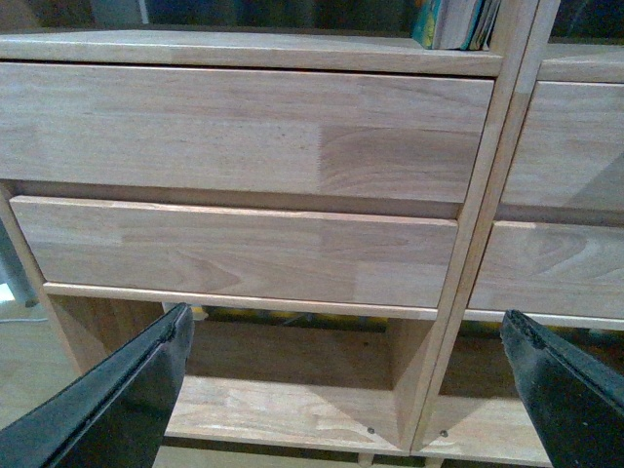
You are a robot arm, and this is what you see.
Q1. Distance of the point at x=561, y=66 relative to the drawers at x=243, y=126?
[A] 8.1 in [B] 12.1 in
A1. [B] 12.1 in

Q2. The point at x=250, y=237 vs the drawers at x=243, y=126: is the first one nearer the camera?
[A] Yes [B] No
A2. [B] No

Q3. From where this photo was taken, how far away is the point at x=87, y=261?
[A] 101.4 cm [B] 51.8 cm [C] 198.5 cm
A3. [B] 51.8 cm

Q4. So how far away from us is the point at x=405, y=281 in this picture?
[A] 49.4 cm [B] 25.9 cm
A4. [A] 49.4 cm

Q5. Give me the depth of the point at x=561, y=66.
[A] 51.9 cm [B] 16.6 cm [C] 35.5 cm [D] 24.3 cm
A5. [C] 35.5 cm

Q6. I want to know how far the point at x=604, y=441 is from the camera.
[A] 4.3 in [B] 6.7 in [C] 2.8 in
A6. [C] 2.8 in

